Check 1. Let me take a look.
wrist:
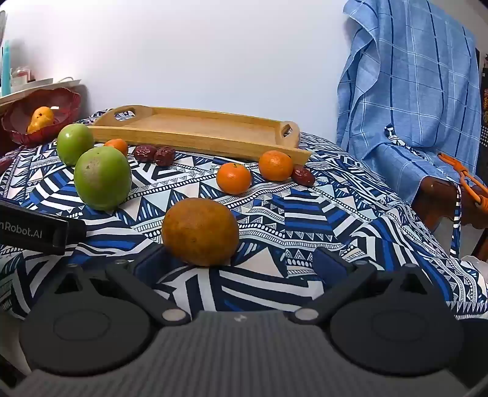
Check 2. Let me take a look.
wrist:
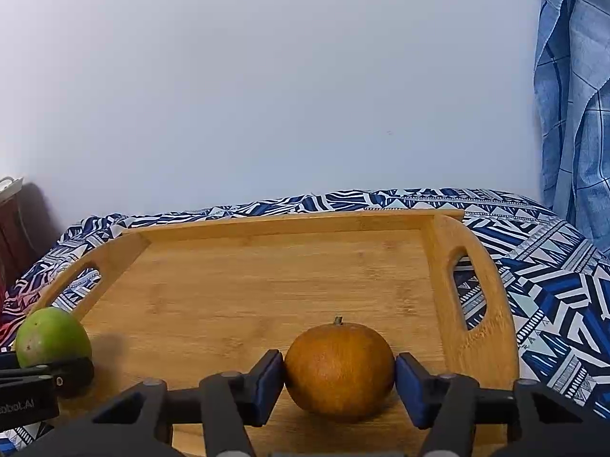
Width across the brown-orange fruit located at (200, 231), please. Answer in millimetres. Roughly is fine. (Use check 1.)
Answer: 48
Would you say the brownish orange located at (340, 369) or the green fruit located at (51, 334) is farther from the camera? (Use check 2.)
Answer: green fruit
